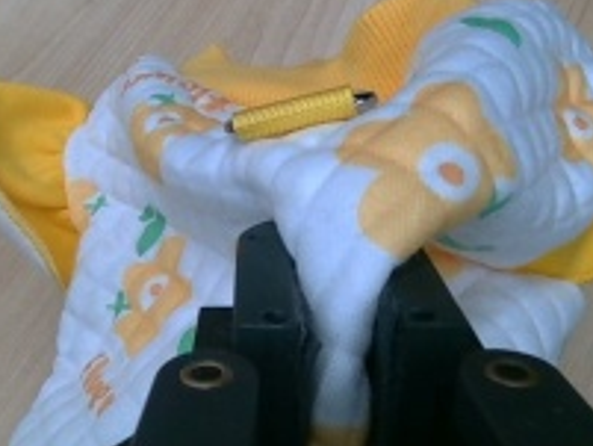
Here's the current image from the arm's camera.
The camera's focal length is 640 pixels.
distant one of the spot at pixel (343,193), the spot at pixel (523,42): The spot at pixel (523,42).
the spot at pixel (373,252) z distance from camera: 9cm.
sensor-to-spot at pixel (148,48) distance: 29cm.
